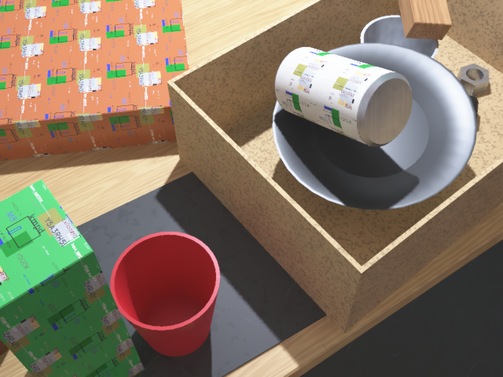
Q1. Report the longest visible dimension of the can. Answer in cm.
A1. 13.1 centimetres

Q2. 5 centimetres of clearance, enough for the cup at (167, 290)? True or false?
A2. false

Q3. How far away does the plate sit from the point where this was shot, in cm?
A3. 61.0 centimetres

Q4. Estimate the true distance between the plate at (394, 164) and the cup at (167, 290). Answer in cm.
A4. 24.7 centimetres

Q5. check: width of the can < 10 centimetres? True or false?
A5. true

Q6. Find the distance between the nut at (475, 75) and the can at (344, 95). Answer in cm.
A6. 29.1 centimetres

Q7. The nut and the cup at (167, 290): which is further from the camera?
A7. the nut

